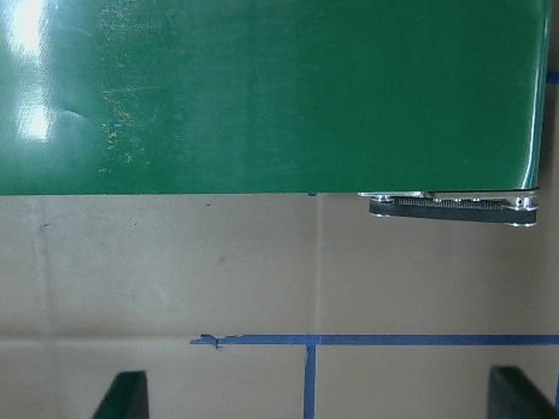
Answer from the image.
* **the spot at <76, 234> range from camera:** 0.50 m
* **the spot at <248, 393> camera depth:** 0.54 m
* **the spot at <348, 95> depth from viewpoint:** 0.40 m
* **deeper of the spot at <465, 216> and the spot at <168, 389>:** the spot at <168, 389>
